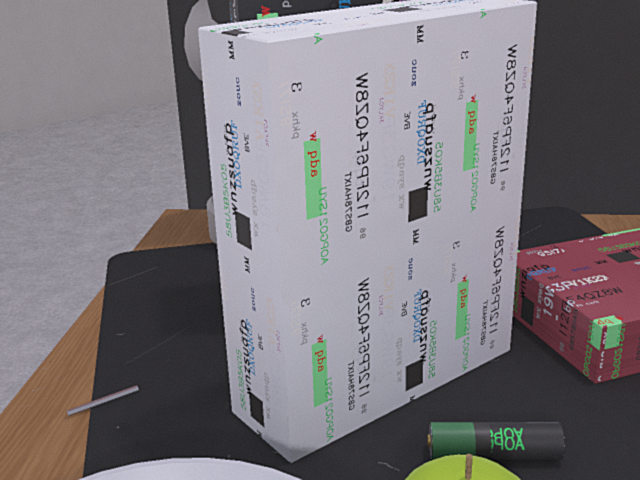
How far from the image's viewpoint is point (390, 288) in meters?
0.401

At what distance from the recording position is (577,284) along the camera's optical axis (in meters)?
0.484

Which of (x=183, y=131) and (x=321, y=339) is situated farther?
(x=183, y=131)

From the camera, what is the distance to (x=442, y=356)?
1.462ft

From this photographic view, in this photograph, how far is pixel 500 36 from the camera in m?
0.394

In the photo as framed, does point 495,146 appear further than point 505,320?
No

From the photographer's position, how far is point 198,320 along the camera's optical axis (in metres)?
0.535

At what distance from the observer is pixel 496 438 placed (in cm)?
38.4

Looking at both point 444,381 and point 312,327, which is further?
point 444,381

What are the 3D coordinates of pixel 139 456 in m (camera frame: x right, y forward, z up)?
(-0.094, 0.404, -0.113)

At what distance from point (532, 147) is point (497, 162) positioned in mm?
386

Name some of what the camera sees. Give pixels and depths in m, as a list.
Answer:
- box [364, 204]: 0.371 m
- battery [497, 440]: 0.384 m

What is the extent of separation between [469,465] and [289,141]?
150mm

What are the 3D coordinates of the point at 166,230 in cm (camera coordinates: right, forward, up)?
(-13.6, 69.0, 0.8)

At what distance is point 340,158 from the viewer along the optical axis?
0.353m

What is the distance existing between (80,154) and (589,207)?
2668 mm

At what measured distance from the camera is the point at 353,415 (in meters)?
0.413

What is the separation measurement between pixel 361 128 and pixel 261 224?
0.208 feet
